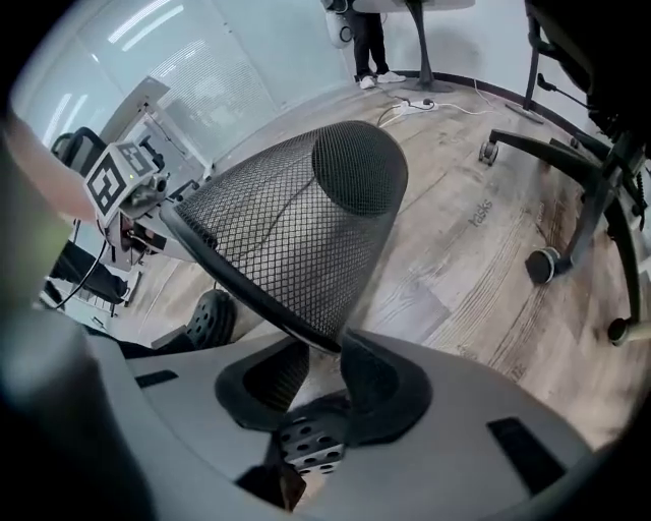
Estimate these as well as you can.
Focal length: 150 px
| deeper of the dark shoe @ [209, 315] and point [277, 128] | point [277, 128] |
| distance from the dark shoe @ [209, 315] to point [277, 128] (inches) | 51.9 |
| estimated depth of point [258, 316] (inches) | 12.0 |
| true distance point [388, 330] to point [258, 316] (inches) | 10.2 |
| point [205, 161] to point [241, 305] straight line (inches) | 52.5 |
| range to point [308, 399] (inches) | 8.1 |
